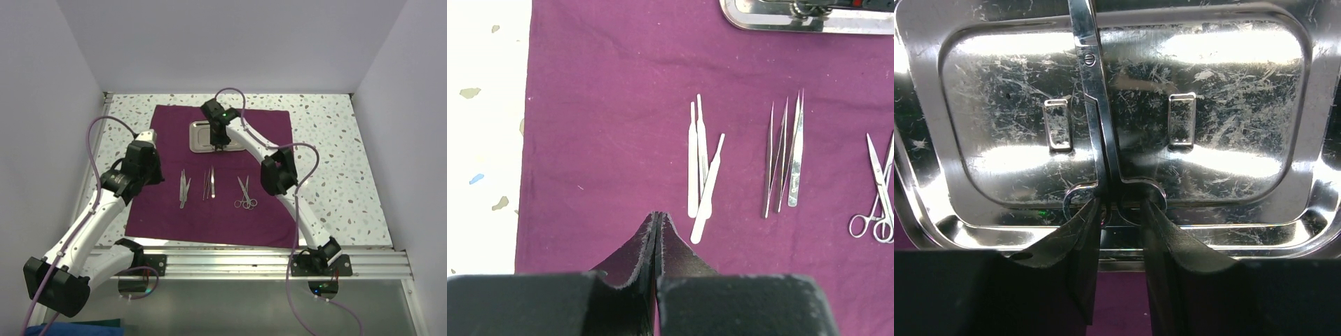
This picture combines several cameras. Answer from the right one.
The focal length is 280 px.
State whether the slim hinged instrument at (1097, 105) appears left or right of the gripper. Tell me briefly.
My answer: left.
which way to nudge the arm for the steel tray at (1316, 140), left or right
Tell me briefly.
I'm going with right.
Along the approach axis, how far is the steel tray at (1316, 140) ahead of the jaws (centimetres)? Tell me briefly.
1.5 centimeters in the pointing direction.
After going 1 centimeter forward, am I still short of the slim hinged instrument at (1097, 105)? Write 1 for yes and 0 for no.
1
